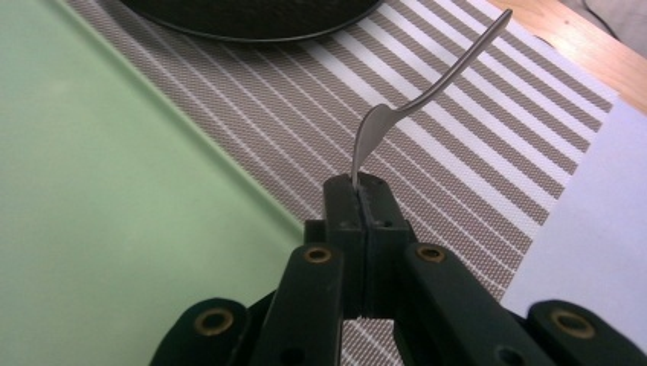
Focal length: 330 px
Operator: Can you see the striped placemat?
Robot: yes
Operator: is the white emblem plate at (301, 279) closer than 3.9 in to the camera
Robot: can't see any white emblem plate
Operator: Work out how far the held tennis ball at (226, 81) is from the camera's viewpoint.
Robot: not visible
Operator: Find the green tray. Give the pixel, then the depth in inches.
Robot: (115, 200), 6.2 in
